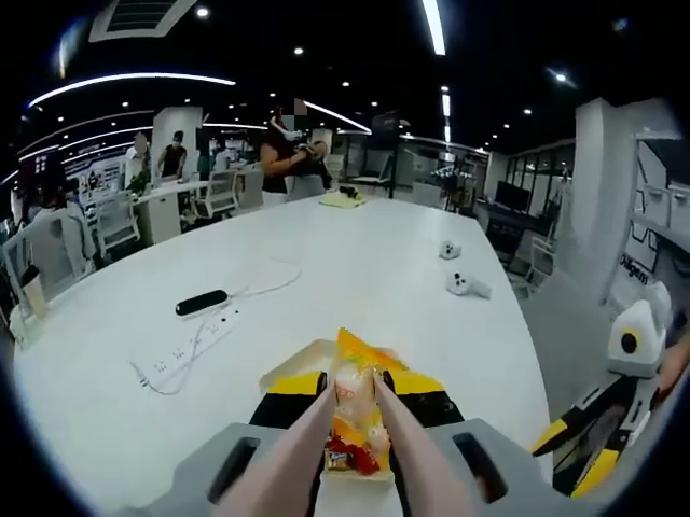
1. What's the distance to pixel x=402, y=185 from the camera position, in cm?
Close to 509.3 centimeters.
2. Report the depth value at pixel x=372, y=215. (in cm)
Close to 117.5 centimeters.
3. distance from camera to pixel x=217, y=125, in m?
Close to 3.962 meters.
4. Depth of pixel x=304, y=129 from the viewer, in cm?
Its depth is about 148.1 centimeters.
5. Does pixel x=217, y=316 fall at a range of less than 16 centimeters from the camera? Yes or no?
No.
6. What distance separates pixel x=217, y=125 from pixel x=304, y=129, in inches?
My estimate is 172.2 inches.
